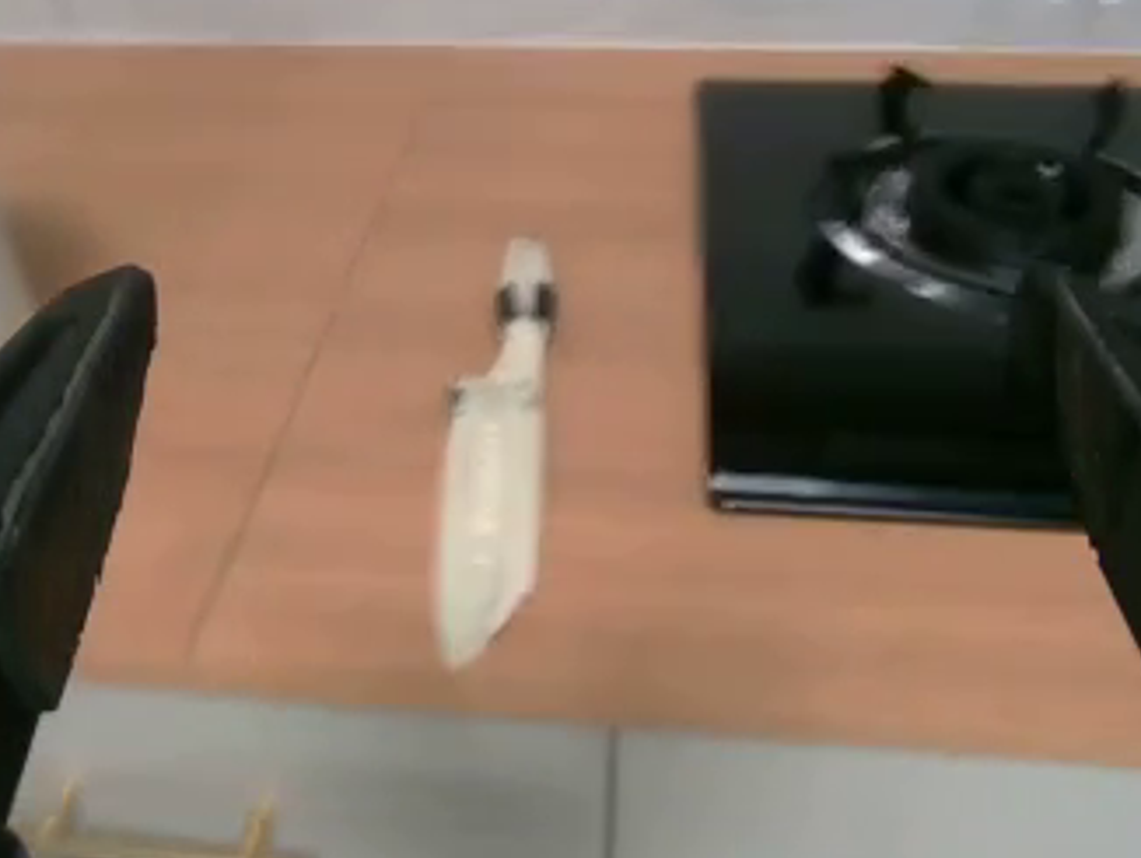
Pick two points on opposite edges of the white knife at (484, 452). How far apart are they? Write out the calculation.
Actual size ≈ 4.3 cm
Opposite edges: (447, 450), (545, 457)
Apparent size = sqrt((545 - 447)^2 + (457 - 450)^2) = 98 px
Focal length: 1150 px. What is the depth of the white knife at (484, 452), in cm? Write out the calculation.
Depth = focal length * actual size / apparent size = 1150 * 4.3 / 98 = 50.5 cm
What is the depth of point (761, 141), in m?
0.715
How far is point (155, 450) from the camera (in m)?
0.513
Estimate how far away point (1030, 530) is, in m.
0.465
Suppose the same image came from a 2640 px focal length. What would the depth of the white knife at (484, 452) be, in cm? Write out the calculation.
Depth = focal length * actual size / apparent size = 2640 * 4.3 / 98 = 115.8 cm
